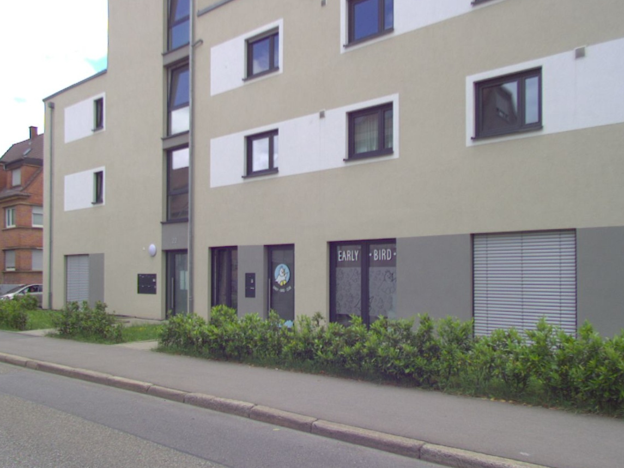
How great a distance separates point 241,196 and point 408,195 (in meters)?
5.52

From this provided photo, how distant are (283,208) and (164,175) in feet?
19.2

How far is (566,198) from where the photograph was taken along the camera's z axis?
35.1 ft

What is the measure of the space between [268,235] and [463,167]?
5793mm

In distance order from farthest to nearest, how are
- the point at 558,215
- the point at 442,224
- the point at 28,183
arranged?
the point at 28,183 > the point at 442,224 > the point at 558,215

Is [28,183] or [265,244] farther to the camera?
[28,183]

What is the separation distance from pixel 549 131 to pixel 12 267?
35.2 meters

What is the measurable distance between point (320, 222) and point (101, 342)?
20.0ft

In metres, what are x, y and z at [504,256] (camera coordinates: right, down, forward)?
(3.96, 0.47, 11.47)

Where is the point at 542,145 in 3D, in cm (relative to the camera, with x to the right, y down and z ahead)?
(448, -167, 1102)

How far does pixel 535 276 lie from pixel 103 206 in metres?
16.2

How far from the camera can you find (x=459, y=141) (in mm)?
12105

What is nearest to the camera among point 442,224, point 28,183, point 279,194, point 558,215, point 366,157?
point 558,215

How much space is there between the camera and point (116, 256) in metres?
20.2

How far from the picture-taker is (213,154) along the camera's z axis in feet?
56.1

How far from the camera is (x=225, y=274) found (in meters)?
17.5

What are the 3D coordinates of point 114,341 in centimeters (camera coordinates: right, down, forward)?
(-451, 239, 1205)

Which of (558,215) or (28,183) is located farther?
(28,183)

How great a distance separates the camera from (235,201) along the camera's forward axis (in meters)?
16.3

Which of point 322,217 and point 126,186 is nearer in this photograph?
point 322,217

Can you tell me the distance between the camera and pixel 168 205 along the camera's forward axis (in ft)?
61.8

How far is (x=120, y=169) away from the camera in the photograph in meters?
20.3

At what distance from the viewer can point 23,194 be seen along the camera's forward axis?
115 feet
